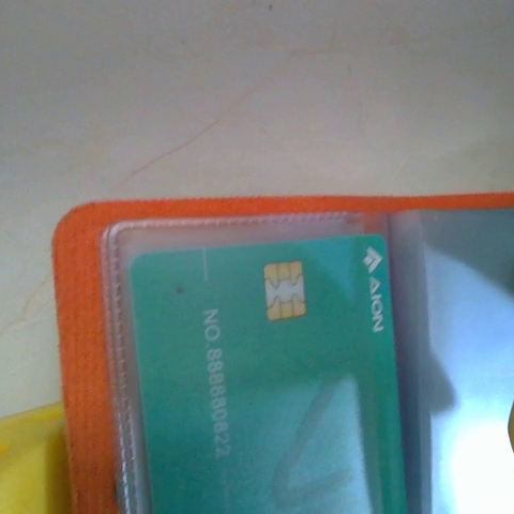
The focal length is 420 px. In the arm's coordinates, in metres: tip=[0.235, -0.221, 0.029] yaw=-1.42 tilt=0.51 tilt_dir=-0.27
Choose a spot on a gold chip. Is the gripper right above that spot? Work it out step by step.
Gold chip: at (284, 290)
Going straight down, the gripper lands at: (314, 413)
Gap right in the picture: about -0.008 m
Gap up in the picture: about 0.028 m
Picture right, in the arm's axes = (cos(yaw), sin(yaw)) = (cos(-1.42), sin(-1.42)) = (0.150, -0.989)
Picture up, in the arm's axes = (-sin(yaw), cos(yaw)) = (0.989, 0.150)
Move = gap right * picture right + gap up * picture up = -0.008 * (0.150, -0.989) + 0.028 * (0.989, 0.150) = (0.026, 0.012) m
Goal = tip + move = (0.235, -0.221) + (0.026, 0.012) = (0.261, -0.209) m
Length of the move = sqrt(0.026^2 + 0.012^2) = 0.029 m
Lined up (within 0.02 m)? 0.029 >= 0.02, so no
